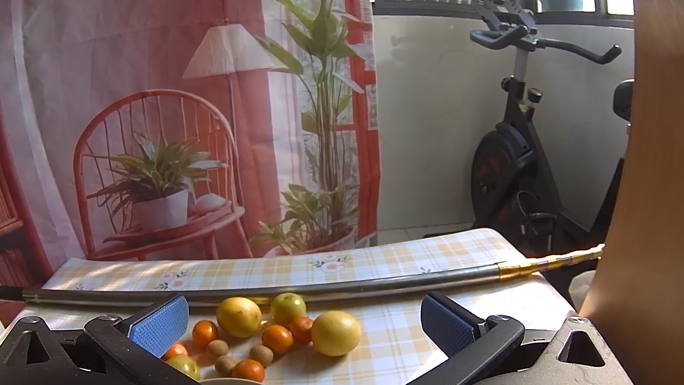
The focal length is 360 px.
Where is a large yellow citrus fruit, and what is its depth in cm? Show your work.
Location: (239, 316)
Opposite edges: (220, 303), (257, 329)
Apparent size = sqrt((257 - 220)^2 + (329 - 303)^2) = 45 px
Real size ≈ 5.9 cm
Distance = focal length * real size / apparent size = 360 * 5.9 / 45 = 47.2 cm
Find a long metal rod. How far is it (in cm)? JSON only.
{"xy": [482, 274], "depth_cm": 49.3}
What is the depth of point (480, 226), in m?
1.36
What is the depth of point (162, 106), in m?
0.74
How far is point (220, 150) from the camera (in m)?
0.87
